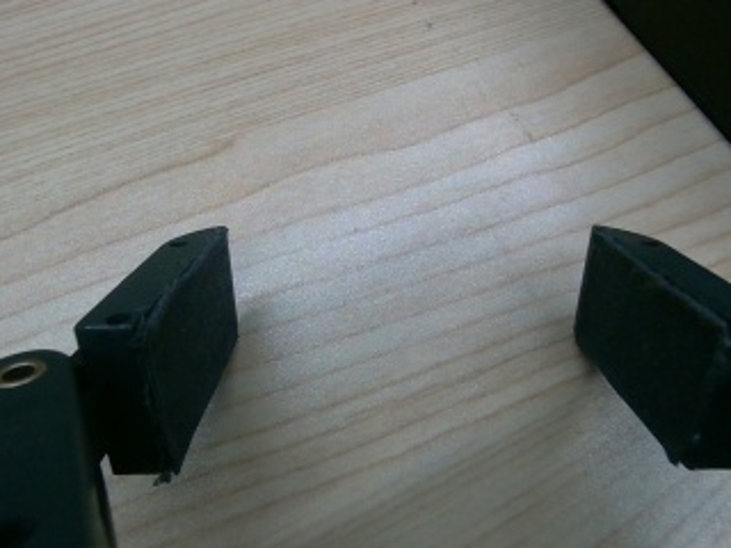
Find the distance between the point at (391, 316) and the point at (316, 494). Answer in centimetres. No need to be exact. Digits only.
4

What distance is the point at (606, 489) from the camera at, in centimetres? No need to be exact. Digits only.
9

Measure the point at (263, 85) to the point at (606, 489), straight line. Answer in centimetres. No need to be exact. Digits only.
12

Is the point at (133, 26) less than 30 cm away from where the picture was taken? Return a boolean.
true

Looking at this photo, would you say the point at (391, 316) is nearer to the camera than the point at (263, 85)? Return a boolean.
true

